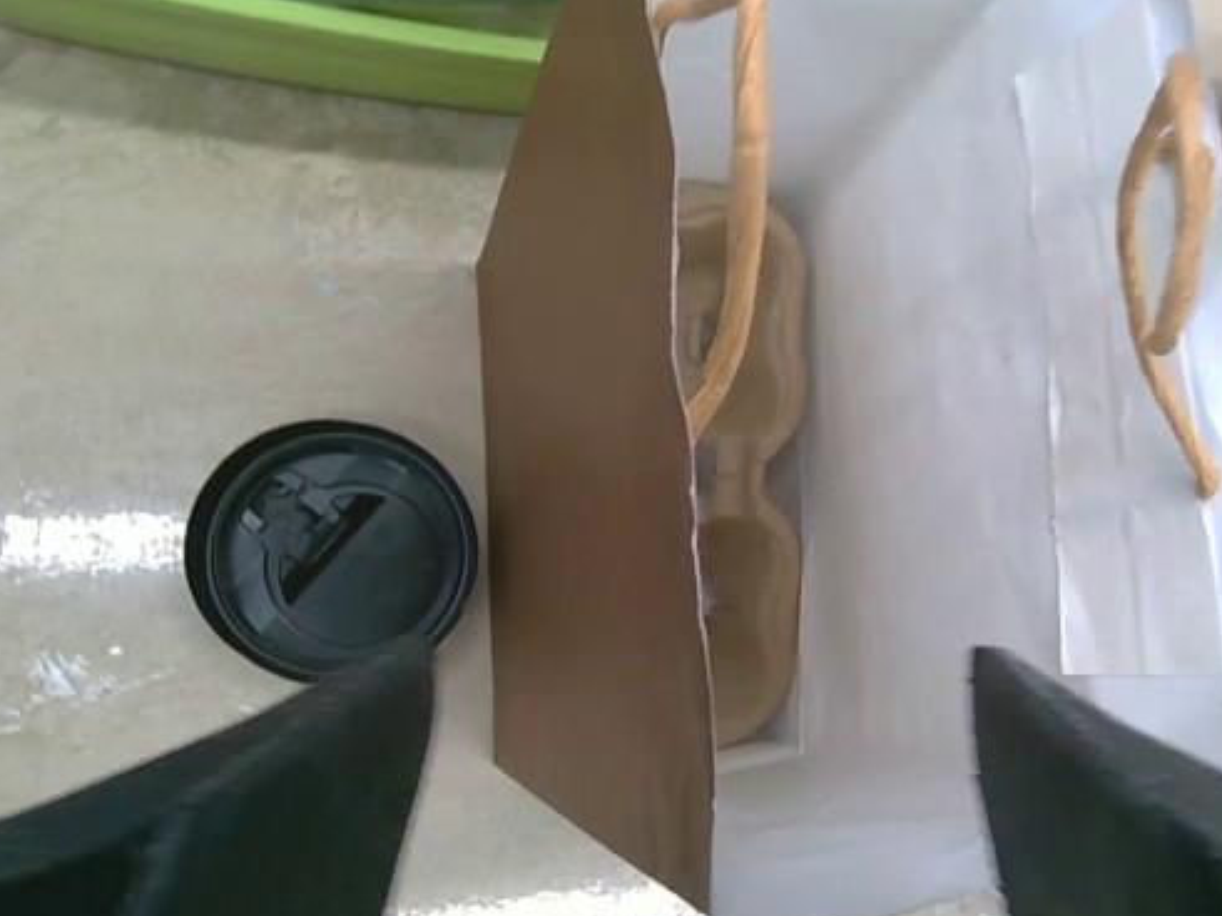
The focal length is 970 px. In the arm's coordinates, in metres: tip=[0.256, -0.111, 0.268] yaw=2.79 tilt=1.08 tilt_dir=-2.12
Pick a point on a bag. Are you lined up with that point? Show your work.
Bag: pixel (1044, 489)
Where the gripper would land if lowered vertically: (668, 667)
Gap right in the picture ≈ 0.107 m
Gap up in the picture ≈ 0.048 m
Picture right, in the arm's axes = (cos(yaw), sin(yaw)) = (cos(2.79), sin(2.79)) = (-0.939, 0.344)
Picture up, in the arm's axes = (-sin(yaw), cos(yaw)) = (-0.344, -0.939)
Move = gap right × picture right + gap up × picture up = 0.107 × (-0.939, 0.344) + 0.048 × (-0.344, -0.939) = (-0.117, -0.008) m
New position = tip + move = (0.256, -0.111) + (-0.117, -0.008) = (0.139, -0.119) m
Length of the move = √((-0.117)² + (-0.008)²) = 0.117 m
Lined up (within 0.02 m)? 0.117 ≥ 0.02, so no
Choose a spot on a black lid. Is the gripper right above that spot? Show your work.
Black lid: pixel (329, 543)
Where the gripper would land if lowered vertically: (668, 667)
Gap right in the picture ≈ -0.065 m
Gap up in the picture ≈ 0.050 m
Picture right, in the arm's axes = (cos(yaw), sin(yaw)) = (cos(2.79), sin(2.79)) = (-0.939, 0.344)
Picture up, in the arm's axes = (-sin(yaw), cos(yaw)) = (-0.344, -0.939)
Move = gap right × picture right + gap up × picture up = -0.065 × (-0.939, 0.344) + 0.050 × (-0.344, -0.939) = (0.044, -0.069) m
New position = tip + move = (0.256, -0.111) + (0.044, -0.069) = (0.300, -0.180) m
Length of the move = √(0.044² + (-0.069)²) = 0.082 m
Lined up (within 0.02 m)? 0.082 ≥ 0.02, so no
